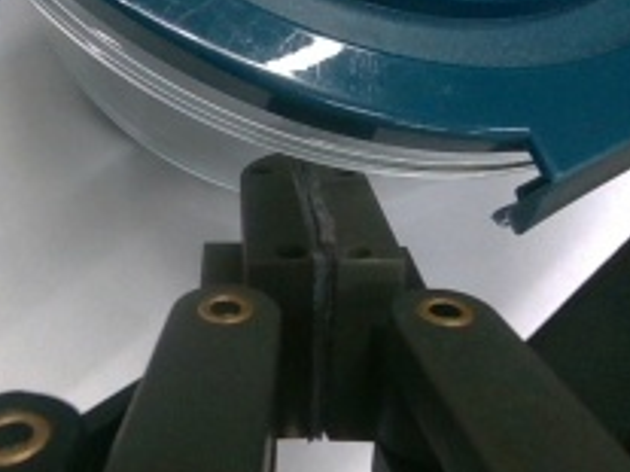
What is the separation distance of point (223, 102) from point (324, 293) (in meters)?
0.028

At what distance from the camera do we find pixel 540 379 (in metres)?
0.069

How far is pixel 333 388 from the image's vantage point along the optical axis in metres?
0.085

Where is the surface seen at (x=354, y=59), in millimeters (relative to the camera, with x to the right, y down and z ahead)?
(5, -22, 84)

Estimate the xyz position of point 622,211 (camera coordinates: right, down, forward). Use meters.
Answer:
(0.081, -0.007, 0.183)

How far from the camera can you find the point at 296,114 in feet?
0.274

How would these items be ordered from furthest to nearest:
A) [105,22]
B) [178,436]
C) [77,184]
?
[77,184]
[105,22]
[178,436]

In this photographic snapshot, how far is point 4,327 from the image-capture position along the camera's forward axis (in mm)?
122

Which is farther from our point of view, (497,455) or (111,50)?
(111,50)

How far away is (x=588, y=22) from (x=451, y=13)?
0.022 metres

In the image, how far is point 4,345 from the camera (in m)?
0.121

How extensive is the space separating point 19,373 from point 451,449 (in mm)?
89

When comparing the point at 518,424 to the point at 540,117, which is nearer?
the point at 518,424

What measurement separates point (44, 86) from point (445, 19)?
0.301ft

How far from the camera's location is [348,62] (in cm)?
8.4

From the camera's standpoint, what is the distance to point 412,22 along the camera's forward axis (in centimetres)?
8.9

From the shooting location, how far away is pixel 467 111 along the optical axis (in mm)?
87

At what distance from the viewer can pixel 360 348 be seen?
0.084 m

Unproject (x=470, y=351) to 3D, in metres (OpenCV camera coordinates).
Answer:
(0.016, 0.012, 0.073)

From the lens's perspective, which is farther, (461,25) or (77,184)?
(77,184)

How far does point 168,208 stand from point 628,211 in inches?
4.82

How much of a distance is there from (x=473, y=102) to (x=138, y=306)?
78 millimetres

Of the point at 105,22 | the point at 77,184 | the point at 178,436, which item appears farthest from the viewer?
the point at 77,184
